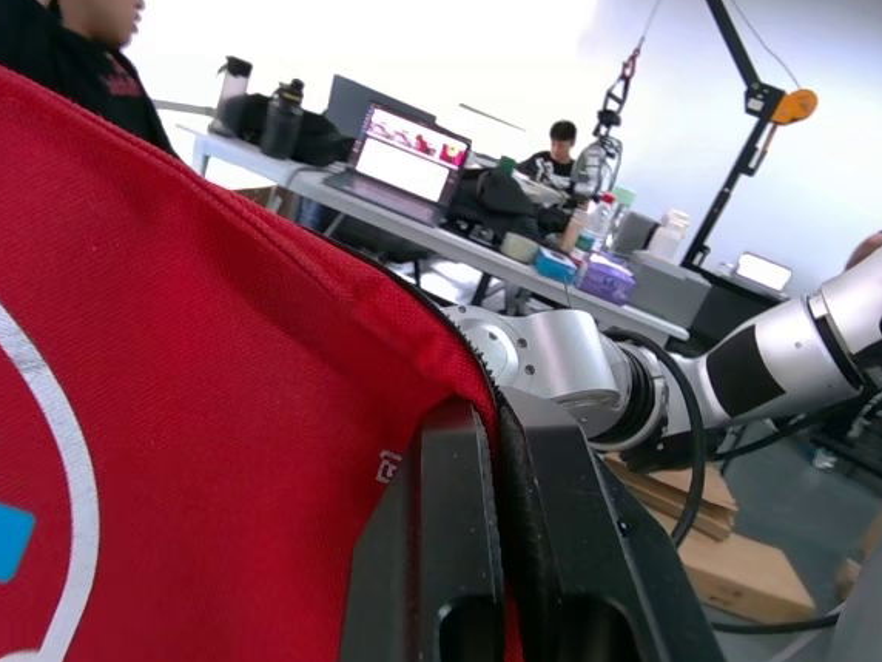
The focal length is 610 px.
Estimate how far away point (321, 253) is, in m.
0.095
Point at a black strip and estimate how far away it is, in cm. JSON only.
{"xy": [743, 385], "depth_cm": 37.2}
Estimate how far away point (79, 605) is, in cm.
12.1
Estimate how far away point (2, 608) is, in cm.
12.1
